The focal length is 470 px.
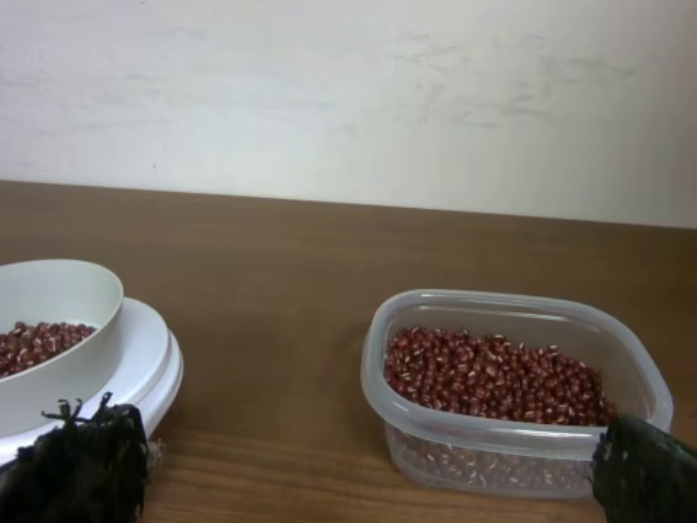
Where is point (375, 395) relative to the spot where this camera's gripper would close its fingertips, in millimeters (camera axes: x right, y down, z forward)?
(8, 33, 142)

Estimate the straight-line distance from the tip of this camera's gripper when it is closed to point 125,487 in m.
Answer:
0.05

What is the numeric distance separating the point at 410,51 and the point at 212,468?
0.46m

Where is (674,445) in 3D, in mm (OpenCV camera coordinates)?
(52, 29, 72)

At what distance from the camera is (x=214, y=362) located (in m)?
0.36

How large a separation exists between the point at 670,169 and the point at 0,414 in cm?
66.9

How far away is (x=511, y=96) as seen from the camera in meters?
0.54

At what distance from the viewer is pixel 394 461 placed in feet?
0.91

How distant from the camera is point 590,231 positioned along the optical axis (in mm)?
570

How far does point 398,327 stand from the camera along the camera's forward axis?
0.30m

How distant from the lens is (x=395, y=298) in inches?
11.99

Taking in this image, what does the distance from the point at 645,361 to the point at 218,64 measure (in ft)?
1.75

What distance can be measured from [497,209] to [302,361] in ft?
1.20

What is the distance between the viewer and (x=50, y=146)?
0.65m

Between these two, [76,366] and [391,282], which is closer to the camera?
[76,366]

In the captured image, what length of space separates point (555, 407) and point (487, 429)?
8.3 centimetres

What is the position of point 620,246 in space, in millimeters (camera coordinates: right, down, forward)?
(322, -18, 536)

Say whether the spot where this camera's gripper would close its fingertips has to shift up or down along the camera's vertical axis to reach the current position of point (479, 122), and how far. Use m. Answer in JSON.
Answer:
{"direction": "up", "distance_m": 0.202}

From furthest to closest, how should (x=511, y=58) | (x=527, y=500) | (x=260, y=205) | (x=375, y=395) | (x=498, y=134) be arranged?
1. (x=260, y=205)
2. (x=498, y=134)
3. (x=511, y=58)
4. (x=527, y=500)
5. (x=375, y=395)

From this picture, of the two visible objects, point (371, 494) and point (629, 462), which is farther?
point (371, 494)

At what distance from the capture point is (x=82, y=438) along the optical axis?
3.10 inches

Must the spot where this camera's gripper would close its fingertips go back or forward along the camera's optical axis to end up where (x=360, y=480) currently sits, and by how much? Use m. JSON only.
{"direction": "forward", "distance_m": 0.181}

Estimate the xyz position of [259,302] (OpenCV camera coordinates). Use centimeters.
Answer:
(-8.0, 3.7, 43.2)

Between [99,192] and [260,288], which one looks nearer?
[260,288]

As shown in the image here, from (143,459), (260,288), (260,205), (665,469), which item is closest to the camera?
(665,469)

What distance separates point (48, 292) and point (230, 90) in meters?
0.35

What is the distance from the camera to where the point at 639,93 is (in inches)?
20.23
